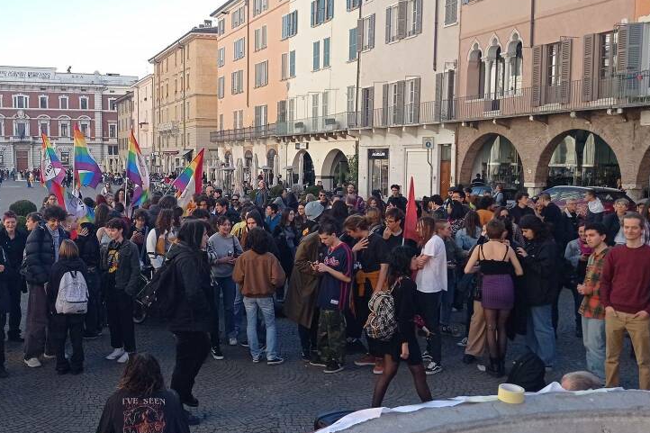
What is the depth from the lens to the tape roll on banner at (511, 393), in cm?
371.3
